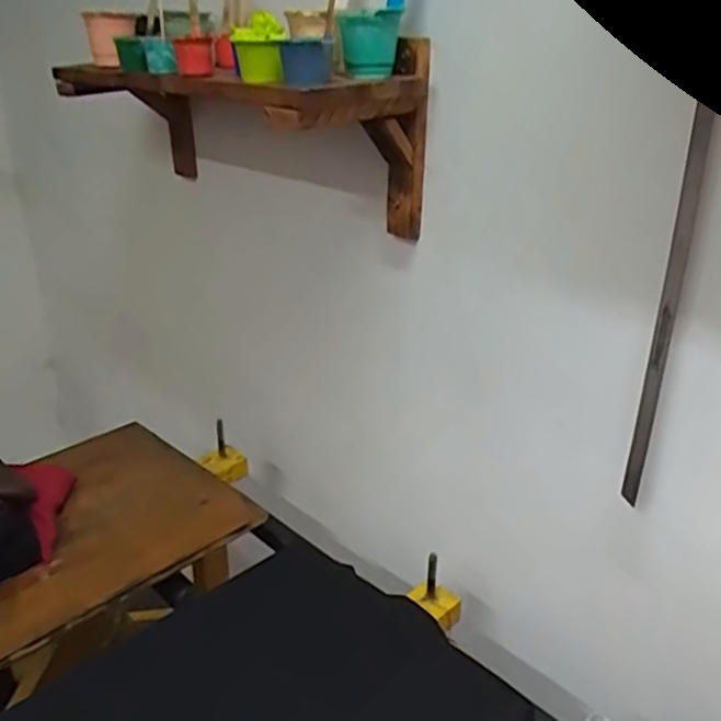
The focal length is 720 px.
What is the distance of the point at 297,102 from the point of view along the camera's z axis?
0.775 metres

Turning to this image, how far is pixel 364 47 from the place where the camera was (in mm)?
834

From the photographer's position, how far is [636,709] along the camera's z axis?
101.5 cm

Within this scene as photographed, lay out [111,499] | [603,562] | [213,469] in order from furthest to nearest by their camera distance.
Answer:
[213,469]
[111,499]
[603,562]

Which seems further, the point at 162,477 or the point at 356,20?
the point at 162,477

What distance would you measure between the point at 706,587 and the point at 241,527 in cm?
64.3

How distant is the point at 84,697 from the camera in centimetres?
80.1

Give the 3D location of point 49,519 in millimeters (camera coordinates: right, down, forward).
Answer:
(-447, 230, 1037)

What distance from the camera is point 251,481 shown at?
1.482 metres

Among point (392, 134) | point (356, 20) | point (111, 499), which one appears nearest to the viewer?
point (356, 20)

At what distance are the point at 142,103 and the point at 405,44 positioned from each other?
0.660 m

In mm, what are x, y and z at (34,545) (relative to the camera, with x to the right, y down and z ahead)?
(-453, 257, 1000)

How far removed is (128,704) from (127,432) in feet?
2.198

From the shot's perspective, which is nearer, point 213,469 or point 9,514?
point 9,514

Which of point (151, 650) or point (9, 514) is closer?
point (151, 650)

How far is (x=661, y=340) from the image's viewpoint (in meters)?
0.739

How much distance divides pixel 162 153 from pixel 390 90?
74.4cm

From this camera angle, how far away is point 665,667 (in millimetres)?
992

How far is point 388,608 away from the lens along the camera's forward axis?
944mm

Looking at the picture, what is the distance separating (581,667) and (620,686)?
58 millimetres

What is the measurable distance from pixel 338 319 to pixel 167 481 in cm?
45.6

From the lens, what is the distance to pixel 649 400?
0.769 m

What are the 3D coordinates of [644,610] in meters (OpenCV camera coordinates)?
(0.397, 0.349, 1.004)
